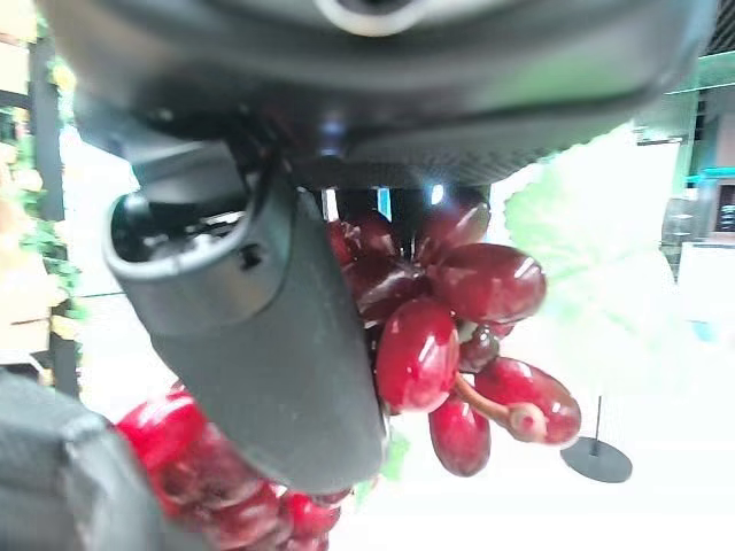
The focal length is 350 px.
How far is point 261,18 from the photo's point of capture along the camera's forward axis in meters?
0.039

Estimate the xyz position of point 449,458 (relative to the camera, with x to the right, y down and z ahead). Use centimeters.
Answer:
(2.3, 4.8, 9.6)

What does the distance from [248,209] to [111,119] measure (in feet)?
0.073

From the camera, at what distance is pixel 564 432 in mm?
84

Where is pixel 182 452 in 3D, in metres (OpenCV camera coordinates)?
(-0.053, 0.048, 0.099)

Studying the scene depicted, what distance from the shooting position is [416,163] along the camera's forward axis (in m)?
0.060

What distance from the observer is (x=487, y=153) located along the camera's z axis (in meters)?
0.057

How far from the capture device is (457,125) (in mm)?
50

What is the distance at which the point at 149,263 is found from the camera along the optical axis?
4.8 cm

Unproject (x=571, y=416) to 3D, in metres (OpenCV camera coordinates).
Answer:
(0.051, 0.032, 0.085)

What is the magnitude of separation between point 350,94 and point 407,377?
0.054 meters

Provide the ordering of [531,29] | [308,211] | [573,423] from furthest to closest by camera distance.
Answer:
[573,423] > [308,211] > [531,29]

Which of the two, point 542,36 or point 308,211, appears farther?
point 308,211

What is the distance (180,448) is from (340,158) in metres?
0.094

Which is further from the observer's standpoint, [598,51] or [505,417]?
[505,417]

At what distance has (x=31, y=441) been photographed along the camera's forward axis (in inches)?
5.20

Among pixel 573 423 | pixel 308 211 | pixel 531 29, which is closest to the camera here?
pixel 531 29

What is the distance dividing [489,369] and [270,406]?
0.060 meters

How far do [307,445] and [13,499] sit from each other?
13.9 centimetres

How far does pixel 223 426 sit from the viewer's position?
6.8cm

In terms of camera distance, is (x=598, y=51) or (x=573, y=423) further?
(x=573, y=423)

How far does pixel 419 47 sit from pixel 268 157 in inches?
1.03

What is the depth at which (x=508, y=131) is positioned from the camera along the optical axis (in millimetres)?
52
